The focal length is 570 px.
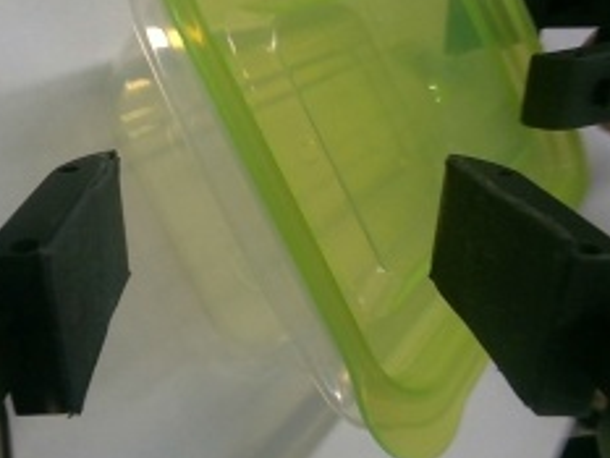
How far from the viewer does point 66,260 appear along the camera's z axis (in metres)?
0.068

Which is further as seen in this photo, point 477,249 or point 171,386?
point 171,386

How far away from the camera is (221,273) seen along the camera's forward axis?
145 mm

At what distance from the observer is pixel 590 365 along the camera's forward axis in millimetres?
74

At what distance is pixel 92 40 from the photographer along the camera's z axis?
5.21 inches

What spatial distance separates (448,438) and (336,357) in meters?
0.032

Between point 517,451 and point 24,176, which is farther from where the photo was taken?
point 517,451

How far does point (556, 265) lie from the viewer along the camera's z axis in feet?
0.239

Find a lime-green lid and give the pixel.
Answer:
(370, 145)

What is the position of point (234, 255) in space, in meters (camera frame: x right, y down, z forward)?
(-0.019, 0.007, 0.150)

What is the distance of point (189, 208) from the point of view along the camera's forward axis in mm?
142

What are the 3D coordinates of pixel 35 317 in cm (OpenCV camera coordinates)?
(-3.2, 1.0, 6.4)

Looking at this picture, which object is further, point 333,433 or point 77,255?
point 333,433

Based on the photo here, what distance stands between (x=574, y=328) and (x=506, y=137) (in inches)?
5.32

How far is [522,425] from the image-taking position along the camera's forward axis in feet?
0.779

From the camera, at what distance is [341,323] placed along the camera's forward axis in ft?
0.324

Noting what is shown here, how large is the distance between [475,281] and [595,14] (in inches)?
7.32

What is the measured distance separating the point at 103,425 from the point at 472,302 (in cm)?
7.7
